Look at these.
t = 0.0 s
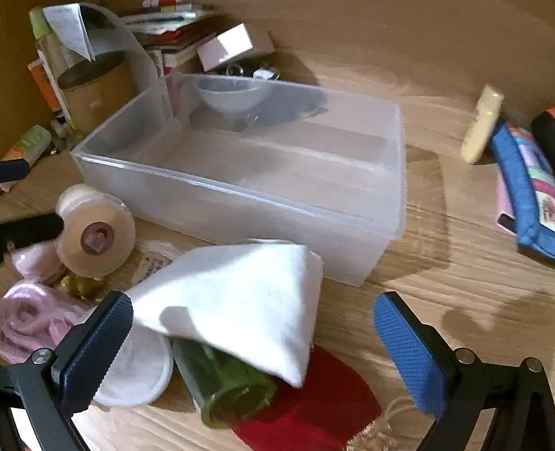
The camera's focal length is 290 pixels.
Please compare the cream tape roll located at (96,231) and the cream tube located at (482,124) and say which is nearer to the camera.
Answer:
cream tape roll
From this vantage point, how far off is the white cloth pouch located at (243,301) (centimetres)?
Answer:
12.2
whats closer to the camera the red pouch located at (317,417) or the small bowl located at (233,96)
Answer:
red pouch
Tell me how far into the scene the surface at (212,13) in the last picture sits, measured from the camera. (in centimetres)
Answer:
28.4
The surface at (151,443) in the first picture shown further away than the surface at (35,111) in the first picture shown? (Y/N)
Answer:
N
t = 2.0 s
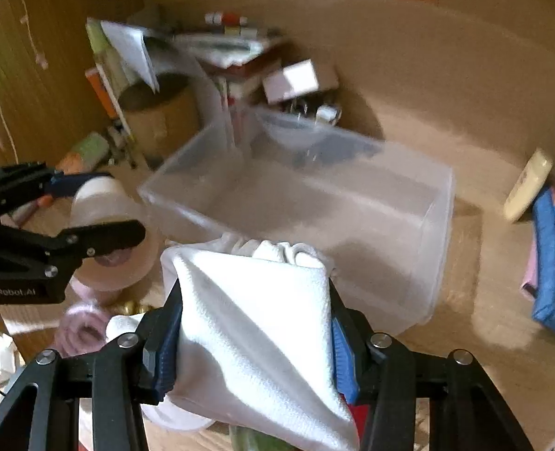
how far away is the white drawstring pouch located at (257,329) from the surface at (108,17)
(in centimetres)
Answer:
51.1
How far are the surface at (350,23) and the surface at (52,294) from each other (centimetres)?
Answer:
37.8
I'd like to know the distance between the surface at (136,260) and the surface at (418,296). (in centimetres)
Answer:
20.4
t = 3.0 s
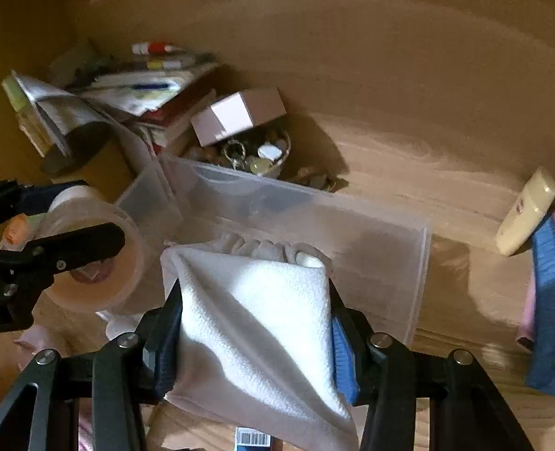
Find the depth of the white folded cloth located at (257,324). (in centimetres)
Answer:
9.2
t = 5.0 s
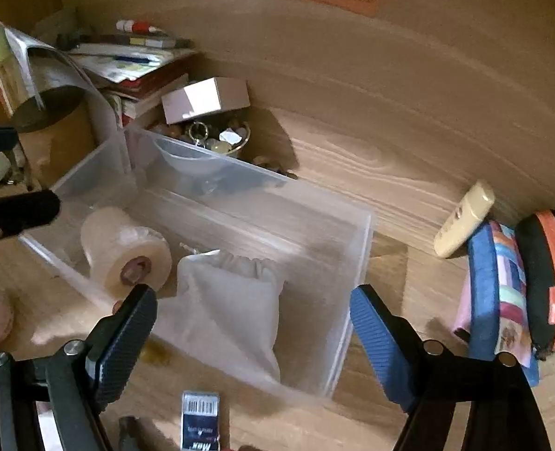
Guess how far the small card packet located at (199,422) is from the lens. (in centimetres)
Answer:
16.6
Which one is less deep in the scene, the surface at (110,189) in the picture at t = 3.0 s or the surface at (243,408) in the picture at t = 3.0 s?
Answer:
surface at (243,408) in the picture at t = 3.0 s
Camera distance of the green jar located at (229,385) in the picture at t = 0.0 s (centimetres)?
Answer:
11.1
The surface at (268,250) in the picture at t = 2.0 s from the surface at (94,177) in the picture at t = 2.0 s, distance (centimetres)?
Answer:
15.5
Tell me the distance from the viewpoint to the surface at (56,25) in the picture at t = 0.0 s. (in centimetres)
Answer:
20.2
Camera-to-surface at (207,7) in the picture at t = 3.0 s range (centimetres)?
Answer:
23.0
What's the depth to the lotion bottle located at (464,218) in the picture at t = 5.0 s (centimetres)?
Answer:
26.2
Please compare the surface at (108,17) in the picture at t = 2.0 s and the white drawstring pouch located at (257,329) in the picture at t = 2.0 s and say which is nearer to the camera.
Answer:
white drawstring pouch located at (257,329) in the picture at t = 2.0 s
